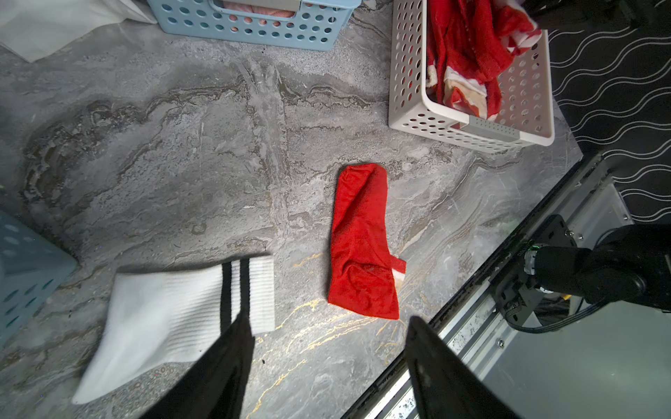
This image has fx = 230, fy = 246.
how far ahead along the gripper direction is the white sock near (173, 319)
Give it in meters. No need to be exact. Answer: About 0.08 m.
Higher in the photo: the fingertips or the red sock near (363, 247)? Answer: The red sock near (363, 247).
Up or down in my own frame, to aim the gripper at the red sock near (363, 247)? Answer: Down.
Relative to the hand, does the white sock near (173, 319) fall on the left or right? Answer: Left.
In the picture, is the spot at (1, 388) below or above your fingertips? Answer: Below.
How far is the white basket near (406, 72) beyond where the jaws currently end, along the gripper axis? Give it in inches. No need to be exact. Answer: About 10 in.
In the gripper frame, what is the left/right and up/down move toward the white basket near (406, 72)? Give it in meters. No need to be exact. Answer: Right: 0.09 m, up: 0.09 m.
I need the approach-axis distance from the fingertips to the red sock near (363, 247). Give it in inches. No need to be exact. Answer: About 6 in.
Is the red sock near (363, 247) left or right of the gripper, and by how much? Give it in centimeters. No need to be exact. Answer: Right: 4 cm.
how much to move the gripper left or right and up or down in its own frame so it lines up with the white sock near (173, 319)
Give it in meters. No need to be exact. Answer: Left: 0.14 m, down: 0.10 m.
